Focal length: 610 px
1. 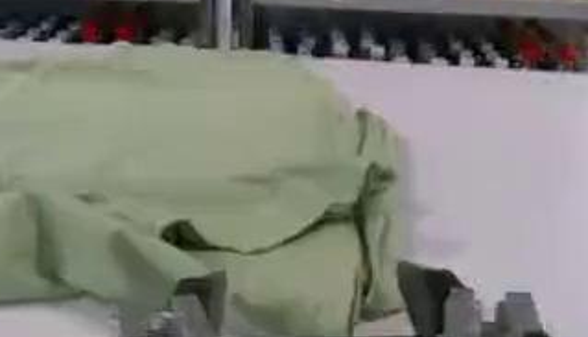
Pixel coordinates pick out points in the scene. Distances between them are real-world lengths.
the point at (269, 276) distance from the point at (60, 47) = 432 mm.
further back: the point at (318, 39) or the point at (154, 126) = The point at (318, 39).
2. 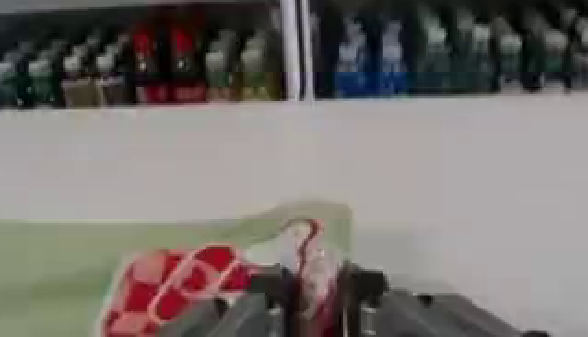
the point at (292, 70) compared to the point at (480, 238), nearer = The point at (480, 238).
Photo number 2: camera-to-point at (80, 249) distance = 288 mm.
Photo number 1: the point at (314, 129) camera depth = 445 mm.
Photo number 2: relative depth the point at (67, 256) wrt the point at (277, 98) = -902 mm.
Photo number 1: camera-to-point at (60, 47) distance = 607 mm.
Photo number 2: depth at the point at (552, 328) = 228 mm.
